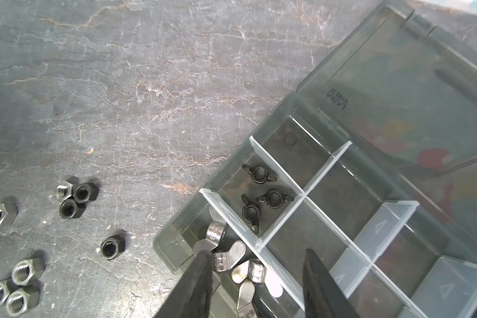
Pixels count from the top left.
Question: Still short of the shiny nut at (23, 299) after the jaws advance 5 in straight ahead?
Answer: No.

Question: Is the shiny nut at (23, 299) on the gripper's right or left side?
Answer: Left.

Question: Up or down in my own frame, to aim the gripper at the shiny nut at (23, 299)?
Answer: Down.

